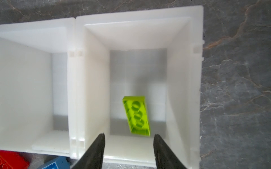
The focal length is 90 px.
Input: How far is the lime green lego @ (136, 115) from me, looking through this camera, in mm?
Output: The camera is 131 millimetres from the lime green lego @ (136, 115).
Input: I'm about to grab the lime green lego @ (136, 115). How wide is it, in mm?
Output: Around 28 millimetres, I'd say.
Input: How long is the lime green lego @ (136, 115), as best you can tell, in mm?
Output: Around 59 millimetres long.
